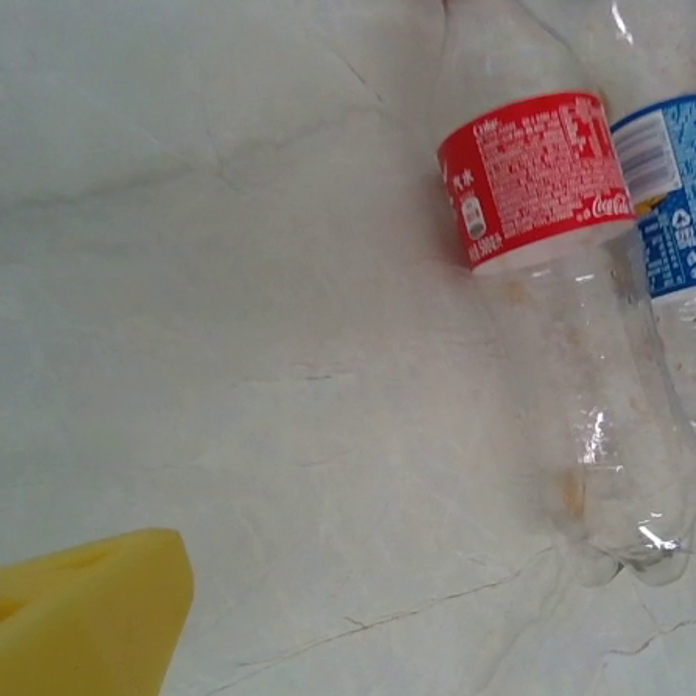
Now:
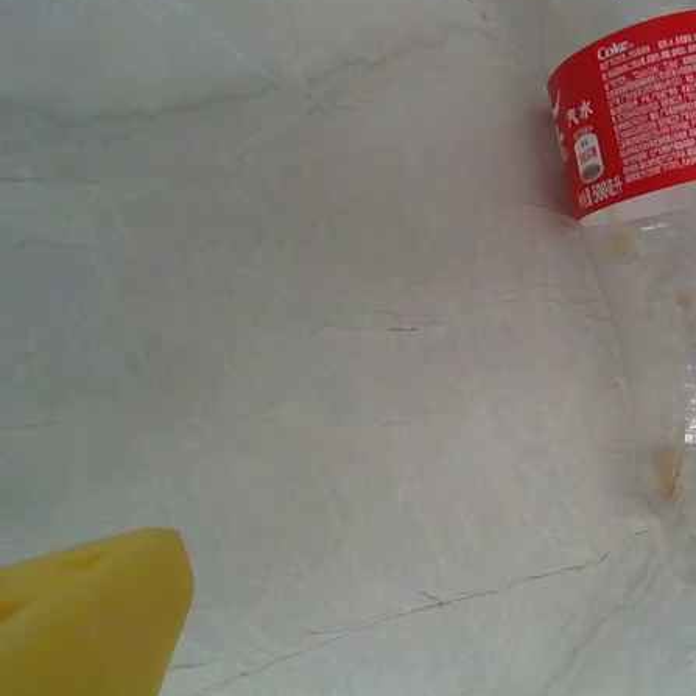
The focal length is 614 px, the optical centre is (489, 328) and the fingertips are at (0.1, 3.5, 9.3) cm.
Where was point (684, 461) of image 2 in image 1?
[585, 480]
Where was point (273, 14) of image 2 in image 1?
[185, 105]
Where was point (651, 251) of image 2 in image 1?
[541, 294]
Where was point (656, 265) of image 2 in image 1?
[546, 307]
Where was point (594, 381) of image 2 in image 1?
[498, 413]
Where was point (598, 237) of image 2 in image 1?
[491, 284]
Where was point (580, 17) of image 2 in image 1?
[459, 99]
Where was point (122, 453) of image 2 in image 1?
[55, 507]
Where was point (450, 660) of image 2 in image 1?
[376, 681]
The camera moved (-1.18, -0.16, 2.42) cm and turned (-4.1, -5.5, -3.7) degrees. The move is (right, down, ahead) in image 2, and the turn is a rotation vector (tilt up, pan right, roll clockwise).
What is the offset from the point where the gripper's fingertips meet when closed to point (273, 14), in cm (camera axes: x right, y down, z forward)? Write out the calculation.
Same point in image 1: (185, 105)
Lens distortion: small
Without the rotation = (185, 105) rotated by (4.1, 5.5, 3.7) degrees = (264, 47)
Disparity in y = 47 - 14 = 33 px
Pixels from centre = 47 - 328 = -281 px
Depth = (focal length * move down - pixels from centre * move ahead) / disparity = (614 * (-0.16) - (-281) * 2.42) / 33 = (-98.24 - (-680.02)) / 33 = 581.78 / 33 = 17.6 cm
Right of the camera = (x - centre x) * depth / focal length = (273 - 489) * 17.6 / 614 = -6.2 cm
Down from the camera = (y - centre y) * depth / focal length = (14 - 328) * 17.6 / 614 = -9.0 cm
Offset = (right, down, depth) - fingertips = (-6.2, -9.0, 17.6) - (0.1, 3.5, 9.3) = (-6.3, -12.5, 8.3) cm
Between the fingers? no
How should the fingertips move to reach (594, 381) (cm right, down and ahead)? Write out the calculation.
Same point in image 1: (498, 413)
Lens distortion: small
Without the rotation = (498, 413) rotated by (4.1, 5.5, 3.7) degrees = (553, 371)
Disparity in x = 553 - 594 = -41 px
Pixels from centre = 553 - 489 = 64 px
Depth = (focal length * move right - pixels from centre * move ahead) / disparity = (614 * (-1.18) - 64 * 2.42) / (-41) = (-724.52 - 154.88) / (-41) = -879.4 / (-41) = 21.4 cm
Right of the camera = (x - centre x) * depth / focal length = (594 - 489) * 21.4 / 614 = 3.7 cm
Down from the camera = (y - centre y) * depth / focal length = (381 - 328) * 21.4 / 614 = 1.8 cm
Offset = (right, down, depth) - fingertips = (3.7, 1.8, 21.4) - (0.1, 3.5, 9.3) = (3.6, -1.7, 12.1) cm
Between the fingers? no
